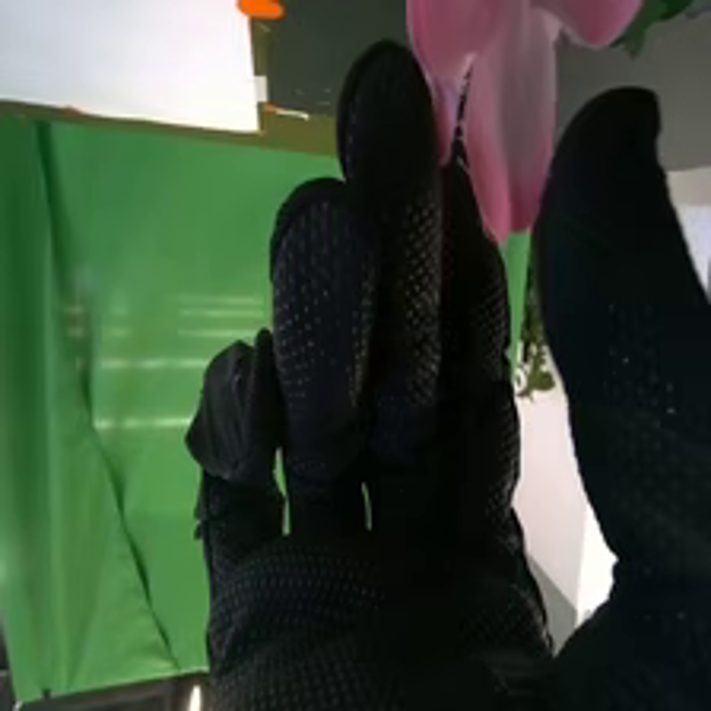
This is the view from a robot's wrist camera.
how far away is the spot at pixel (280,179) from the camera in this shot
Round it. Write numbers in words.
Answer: forty-six inches
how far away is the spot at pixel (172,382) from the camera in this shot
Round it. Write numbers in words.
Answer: forty-six inches
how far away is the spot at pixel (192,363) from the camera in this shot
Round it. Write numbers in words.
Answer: forty-seven inches
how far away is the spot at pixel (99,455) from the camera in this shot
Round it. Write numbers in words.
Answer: forty-six inches
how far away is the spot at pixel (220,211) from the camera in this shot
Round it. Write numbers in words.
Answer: forty-five inches
